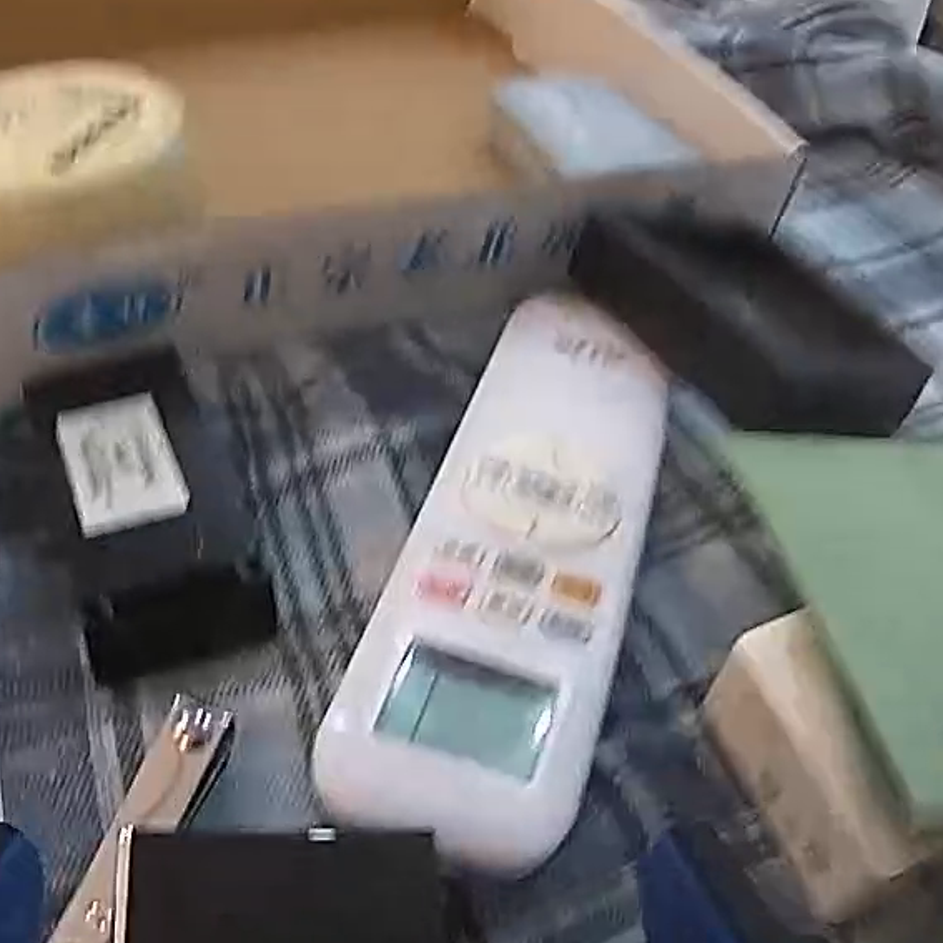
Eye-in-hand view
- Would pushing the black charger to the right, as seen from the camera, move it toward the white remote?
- yes
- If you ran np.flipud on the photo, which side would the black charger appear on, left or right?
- left
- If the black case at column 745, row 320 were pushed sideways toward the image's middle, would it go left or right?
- left
